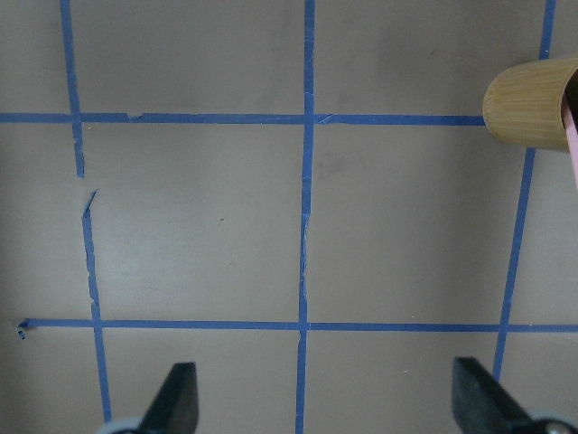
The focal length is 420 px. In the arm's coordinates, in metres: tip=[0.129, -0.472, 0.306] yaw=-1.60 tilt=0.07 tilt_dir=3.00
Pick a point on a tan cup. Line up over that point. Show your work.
Tan cup: at (533, 103)
Where the gripper would land: (304, 218)
Error right in the picture ≈ 0.188 m
Error up in the picture ≈ 0.112 m
Picture right, in the arm's axes = (cos(yaw), sin(yaw)) = (cos(-1.60), sin(-1.60)) = (-0.029, -1.000)
Picture up, in the arm's axes = (-sin(yaw), cos(yaw)) = (1.000, -0.029)
Move = error right × picture right + error up × picture up = 0.188 × (-0.029, -1.000) + 0.112 × (1.000, -0.029) = (0.107, -0.191) m
Goal = tip + move = (0.129, -0.472) + (0.107, -0.191) = (0.236, -0.663) m
Length of the move = √(0.107² + (-0.191)²) = 0.219 m
Already lined up (within 0.02 m)? 0.219 ≥ 0.02, so no
